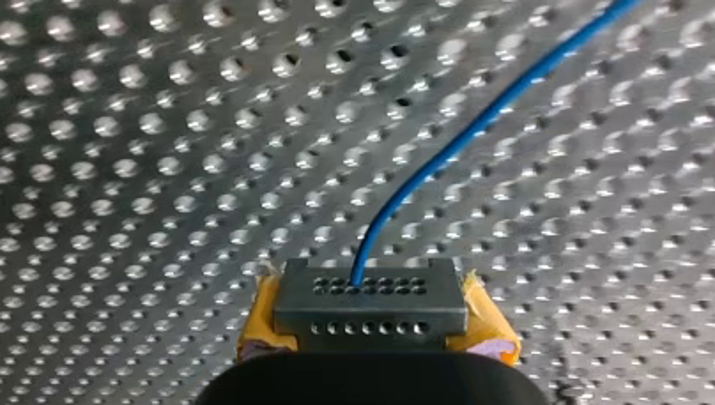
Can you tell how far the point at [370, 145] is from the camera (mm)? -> 214 mm.
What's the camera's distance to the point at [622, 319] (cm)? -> Its depth is about 25.9 cm.
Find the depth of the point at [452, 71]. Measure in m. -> 0.194 m or so.
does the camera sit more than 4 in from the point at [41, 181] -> yes
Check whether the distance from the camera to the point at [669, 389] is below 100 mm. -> no
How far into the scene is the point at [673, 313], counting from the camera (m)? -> I'd say 0.252 m.
